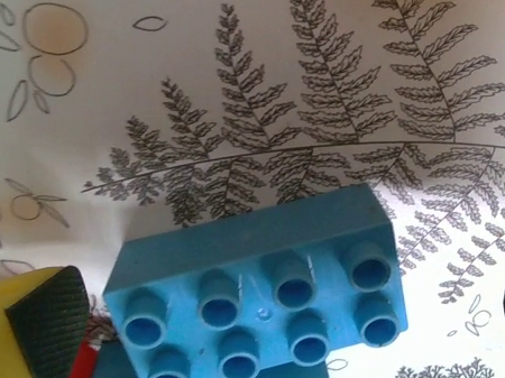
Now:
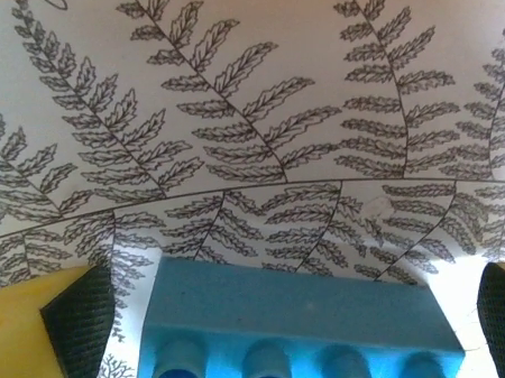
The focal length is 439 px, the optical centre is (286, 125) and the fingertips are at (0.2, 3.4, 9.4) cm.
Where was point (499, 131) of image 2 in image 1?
out of view
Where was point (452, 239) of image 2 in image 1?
out of view
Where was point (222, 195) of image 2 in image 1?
[402, 147]
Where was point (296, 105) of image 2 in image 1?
[478, 79]
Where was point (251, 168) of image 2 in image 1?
[431, 126]
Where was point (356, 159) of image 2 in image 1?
out of view
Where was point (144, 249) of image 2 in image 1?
[326, 186]
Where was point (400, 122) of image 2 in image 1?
out of view
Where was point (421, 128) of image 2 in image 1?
out of view
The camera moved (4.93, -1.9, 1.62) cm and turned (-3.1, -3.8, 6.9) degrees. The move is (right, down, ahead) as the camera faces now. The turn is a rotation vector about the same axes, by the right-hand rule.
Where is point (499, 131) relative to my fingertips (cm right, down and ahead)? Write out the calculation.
Same point in image 1: out of view, so can't triangulate
Depth ≈ 9.1 cm
Right of the camera = (x - centre x) * depth / focal length = (499 - 286) * 9.1 / 439 = 4.4 cm
Down from the camera = (y - centre y) * depth / focal length = (131 - 125) * 9.1 / 439 = 0.1 cm
Offset = (right, down, depth) - fingertips = (4.4, 0.1, 9.1) - (0.2, 3.4, 9.4) = (4.2, -3.3, -0.3) cm
Would the fingertips close on that exact spot? no
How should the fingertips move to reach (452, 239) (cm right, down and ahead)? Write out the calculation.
Same point in image 1: out of view, so can't triangulate
Depth ≈ 10.0 cm
Right of the camera = (x - centre x) * depth / focal length = (452 - 286) * 10.0 / 439 = 3.8 cm
Down from the camera = (y - centre y) * depth / focal length = (239 - 125) * 10.0 / 439 = 2.6 cm
Offset = (right, down, depth) - fingertips = (3.8, 2.6, 10.0) - (0.2, 3.4, 9.4) = (3.6, -0.8, 0.6) cm
Would the fingertips close on that exact spot? maybe
